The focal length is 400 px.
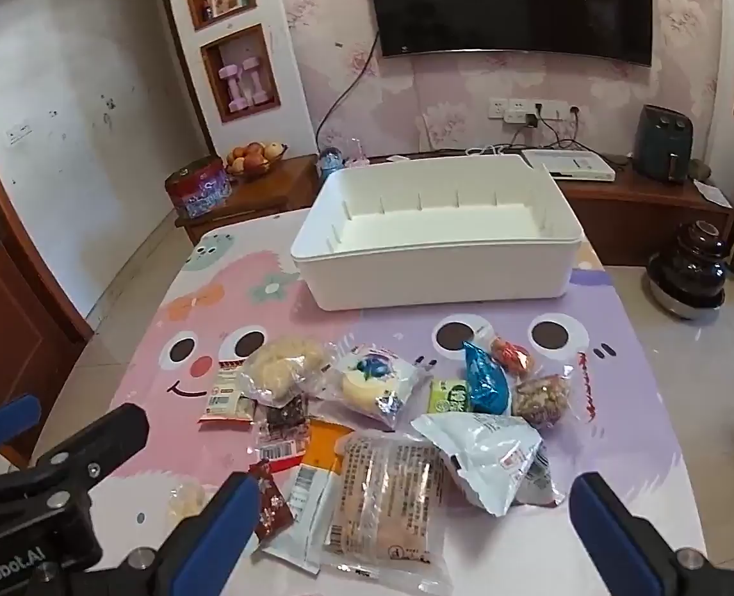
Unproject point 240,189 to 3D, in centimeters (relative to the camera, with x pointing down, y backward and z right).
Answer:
(-43.2, -144.0, -49.5)

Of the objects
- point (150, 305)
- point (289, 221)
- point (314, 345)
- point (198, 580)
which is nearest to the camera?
point (198, 580)

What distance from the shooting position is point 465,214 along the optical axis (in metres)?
0.587

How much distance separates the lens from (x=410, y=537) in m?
0.224

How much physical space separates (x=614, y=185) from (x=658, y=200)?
7.28 inches

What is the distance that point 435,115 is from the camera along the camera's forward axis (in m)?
1.534

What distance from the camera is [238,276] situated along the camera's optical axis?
593 mm

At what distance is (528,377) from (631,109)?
1648 mm

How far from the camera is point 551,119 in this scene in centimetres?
142.4

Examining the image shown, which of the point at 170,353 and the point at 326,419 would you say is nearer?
the point at 326,419

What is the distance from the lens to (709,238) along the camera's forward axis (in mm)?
973

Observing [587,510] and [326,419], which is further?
[326,419]

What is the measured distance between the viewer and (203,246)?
2.351 ft

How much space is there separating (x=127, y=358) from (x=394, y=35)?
183.3 cm

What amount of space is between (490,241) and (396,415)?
193mm

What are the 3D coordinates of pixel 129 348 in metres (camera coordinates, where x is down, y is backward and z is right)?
(0.199, -1.710, -1.206)

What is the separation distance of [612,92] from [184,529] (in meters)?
1.868

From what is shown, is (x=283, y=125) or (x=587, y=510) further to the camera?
(x=283, y=125)

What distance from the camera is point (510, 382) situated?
341mm

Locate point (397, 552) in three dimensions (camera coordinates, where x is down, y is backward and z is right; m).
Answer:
(0.168, -0.221, 0.017)

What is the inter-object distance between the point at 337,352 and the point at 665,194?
145.0cm

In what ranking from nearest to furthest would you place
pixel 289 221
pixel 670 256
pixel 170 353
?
pixel 170 353
pixel 289 221
pixel 670 256

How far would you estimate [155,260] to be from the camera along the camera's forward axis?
235.8 centimetres
